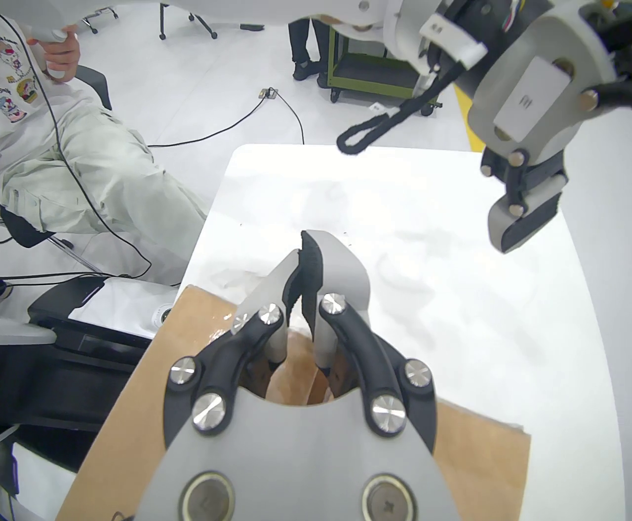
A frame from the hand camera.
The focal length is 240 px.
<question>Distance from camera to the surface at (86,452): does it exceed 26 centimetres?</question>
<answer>yep</answer>
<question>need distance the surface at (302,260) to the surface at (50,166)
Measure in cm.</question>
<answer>73.9 centimetres</answer>
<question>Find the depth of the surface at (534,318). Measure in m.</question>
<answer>0.283 metres</answer>
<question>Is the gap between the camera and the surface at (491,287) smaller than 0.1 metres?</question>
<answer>nope</answer>
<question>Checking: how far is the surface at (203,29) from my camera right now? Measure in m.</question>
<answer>2.063 metres</answer>
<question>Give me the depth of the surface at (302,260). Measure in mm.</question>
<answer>114 millimetres</answer>
